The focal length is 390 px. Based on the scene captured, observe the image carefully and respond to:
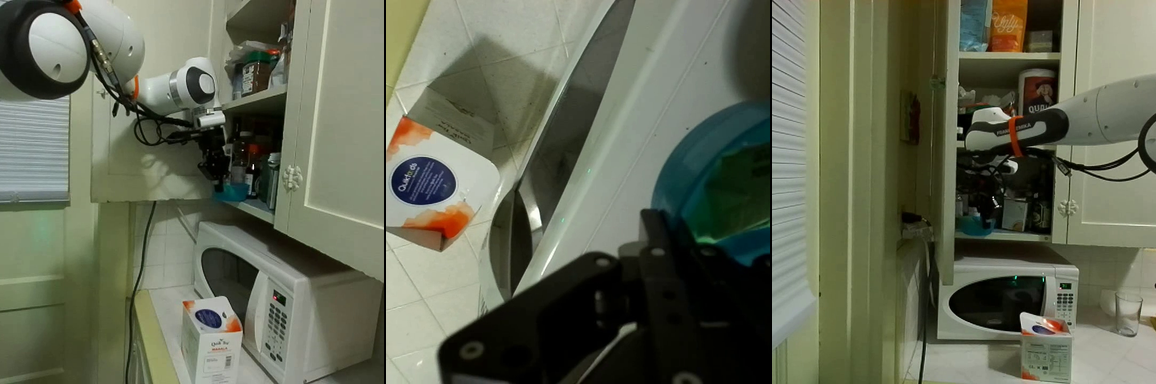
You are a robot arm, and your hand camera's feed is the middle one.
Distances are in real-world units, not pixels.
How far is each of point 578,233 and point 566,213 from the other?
2.0 cm

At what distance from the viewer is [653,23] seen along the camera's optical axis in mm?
264

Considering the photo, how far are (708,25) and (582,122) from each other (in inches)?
11.16

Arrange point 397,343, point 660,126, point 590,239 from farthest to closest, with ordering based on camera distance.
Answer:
1. point 397,343
2. point 590,239
3. point 660,126

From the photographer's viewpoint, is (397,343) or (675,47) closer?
(675,47)

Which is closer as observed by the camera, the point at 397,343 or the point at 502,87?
the point at 502,87

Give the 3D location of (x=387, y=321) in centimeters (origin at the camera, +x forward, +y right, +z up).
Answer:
(65.9, -31.6, -21.5)

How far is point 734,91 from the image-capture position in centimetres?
28.0

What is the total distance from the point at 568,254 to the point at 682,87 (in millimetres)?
159

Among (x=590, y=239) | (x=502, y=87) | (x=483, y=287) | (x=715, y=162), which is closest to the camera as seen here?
(x=715, y=162)

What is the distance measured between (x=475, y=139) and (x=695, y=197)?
0.343 meters

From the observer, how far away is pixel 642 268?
11.7cm

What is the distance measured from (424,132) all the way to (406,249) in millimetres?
273

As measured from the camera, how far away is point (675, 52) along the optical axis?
0.852 feet

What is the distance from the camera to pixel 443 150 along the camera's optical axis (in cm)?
40.8

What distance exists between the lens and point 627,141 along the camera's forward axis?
284 millimetres

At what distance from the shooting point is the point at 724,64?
0.269 meters

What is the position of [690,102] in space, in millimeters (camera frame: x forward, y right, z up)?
(278, 81, 64)

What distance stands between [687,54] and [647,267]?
19.2 centimetres

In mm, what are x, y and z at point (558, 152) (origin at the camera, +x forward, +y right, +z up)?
(555, -27, 56)

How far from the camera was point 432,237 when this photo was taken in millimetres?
469

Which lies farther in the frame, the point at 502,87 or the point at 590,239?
the point at 502,87

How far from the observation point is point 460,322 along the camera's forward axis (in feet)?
2.259
